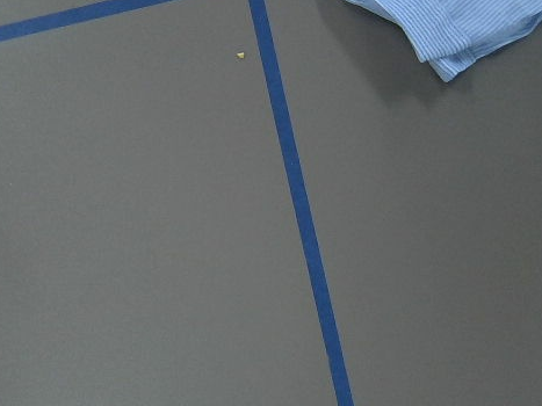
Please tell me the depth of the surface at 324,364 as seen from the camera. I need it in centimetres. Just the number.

34.9

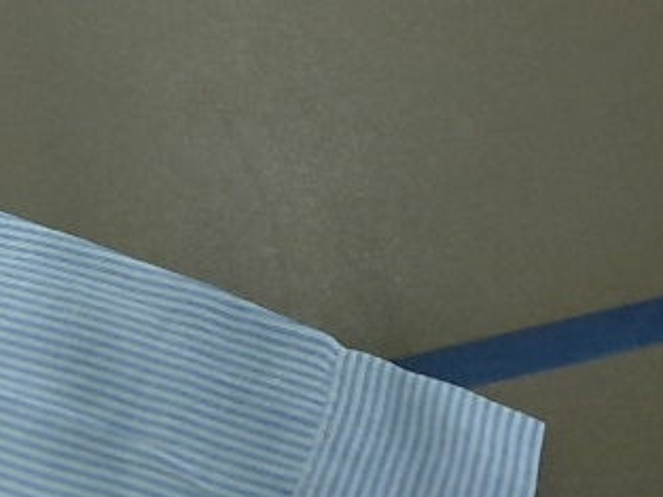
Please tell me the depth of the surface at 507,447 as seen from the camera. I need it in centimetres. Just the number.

20.3

